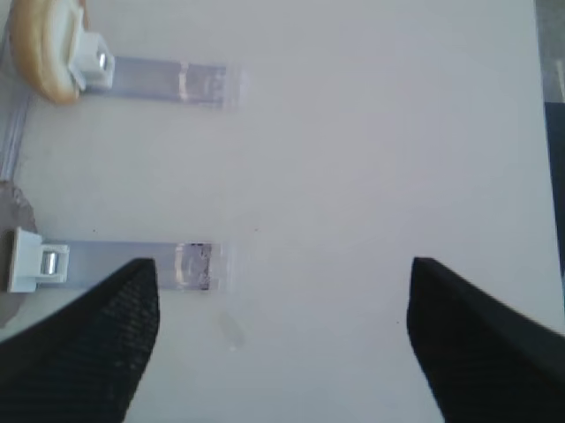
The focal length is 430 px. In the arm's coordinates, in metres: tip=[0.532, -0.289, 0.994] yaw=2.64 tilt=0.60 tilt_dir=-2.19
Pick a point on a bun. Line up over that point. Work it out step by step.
Bun: pixel (41, 24)
Spot straight below the gripper: (258, 290)
Error right in the picture ≈ -0.133 m
Error up in the picture ≈ 0.151 m
Picture right, in the arm's axes = (cos(yaw), sin(yaw)) = (cos(2.64), sin(2.64)) = (-0.877, 0.481)
Picture up, in the arm's axes = (-sin(yaw), cos(yaw)) = (-0.481, -0.877)
Move = error right × picture right + error up × picture up = -0.133 × (-0.877, 0.481) + 0.151 × (-0.481, -0.877) = (0.044, -0.196) m
Target = tip + move = (0.532, -0.289) + (0.044, -0.196) = (0.576, -0.485) m
Length of the move = √(0.044² + (-0.196)²) = 0.201 m
Lined up already (within 0.02 m)? 0.201 ≥ 0.02, so no
